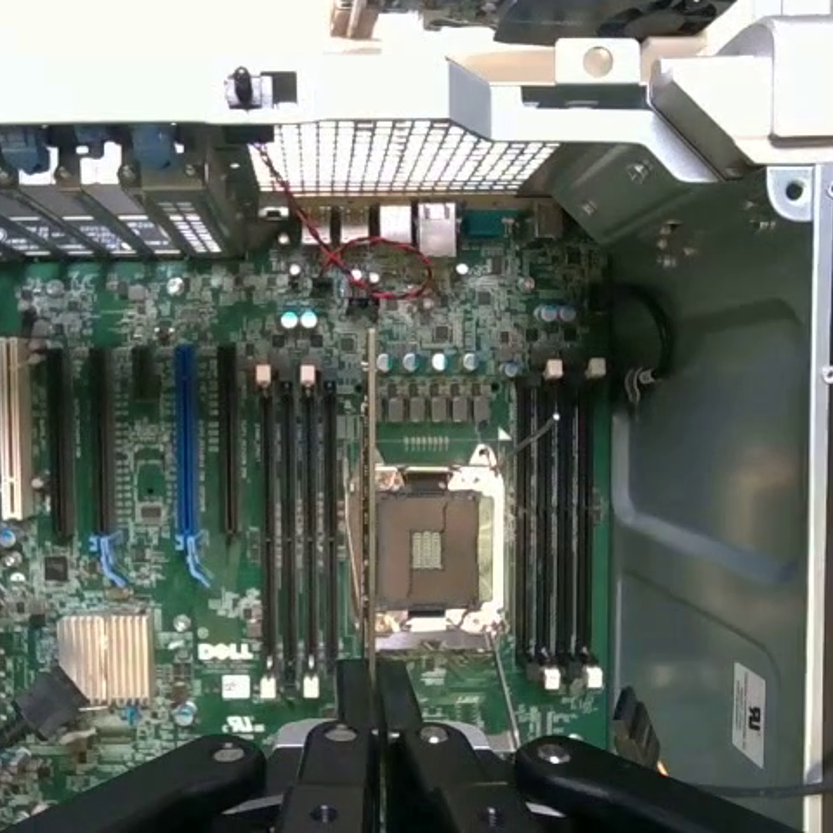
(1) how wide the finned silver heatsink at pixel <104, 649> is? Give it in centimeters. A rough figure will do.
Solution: 5 centimeters
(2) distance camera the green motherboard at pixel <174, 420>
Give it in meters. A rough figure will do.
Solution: 0.34 meters
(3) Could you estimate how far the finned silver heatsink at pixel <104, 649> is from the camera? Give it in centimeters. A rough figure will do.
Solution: 34 centimeters
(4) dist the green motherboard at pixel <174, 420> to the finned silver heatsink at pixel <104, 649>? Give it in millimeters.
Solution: 118 millimeters
